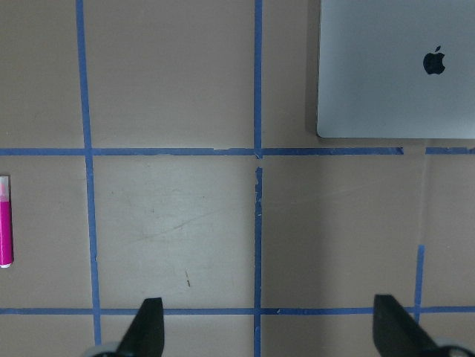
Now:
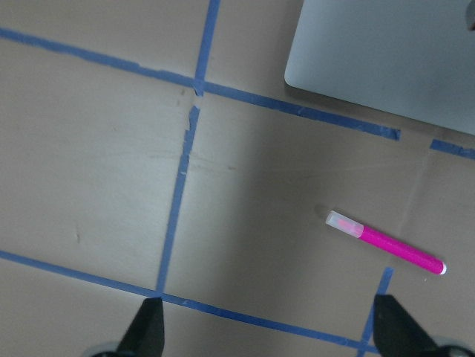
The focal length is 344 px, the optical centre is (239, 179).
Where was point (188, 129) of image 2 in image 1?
[256, 183]
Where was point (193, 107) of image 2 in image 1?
[257, 168]
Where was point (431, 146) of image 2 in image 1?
[426, 152]
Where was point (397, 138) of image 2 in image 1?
[402, 153]
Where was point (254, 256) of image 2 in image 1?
[323, 262]
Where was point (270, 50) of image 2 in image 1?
[302, 116]
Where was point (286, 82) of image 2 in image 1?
[319, 135]
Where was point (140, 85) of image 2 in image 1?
[216, 160]
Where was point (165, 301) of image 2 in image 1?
[262, 314]
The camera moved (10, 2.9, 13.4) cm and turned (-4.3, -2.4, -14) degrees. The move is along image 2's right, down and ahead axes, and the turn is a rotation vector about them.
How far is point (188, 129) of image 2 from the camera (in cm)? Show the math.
In image 1: (256, 183)
Lens distortion: small
With the camera's turn undone = (256, 183) rotated by (4.3, 2.4, 14) degrees = (272, 163)
Parallax in x = 272 - 188 = 84 px
Pixels from centre = 272 - 239 = 33 px
Depth = (focal length * move right - pixels from centre * move ahead) / parallax = (344 * 10 - 33 * 13.4) / 84 = (3440 - 442.2) / 84 = 2997.8 / 84 = 35.7 cm
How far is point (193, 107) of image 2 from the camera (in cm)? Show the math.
In image 1: (257, 168)
Lens distortion: small
With the camera's turn undone = (257, 168) rotated by (4.3, 2.4, 14) degrees = (277, 149)
Parallax in x = 277 - 193 = 84 px
Pixels from centre = 277 - 239 = 38 px
Depth = (focal length * move right - pixels from centre * move ahead) / parallax = (344 * 10 - 38 * 13.4) / 84 = (3440 - 509.2) / 84 = 2930.8 / 84 = 34.9 cm
